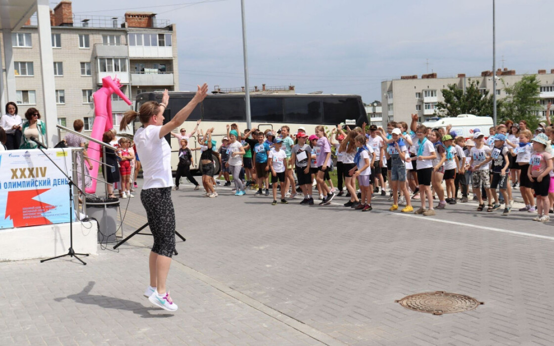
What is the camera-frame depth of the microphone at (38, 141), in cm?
743.0
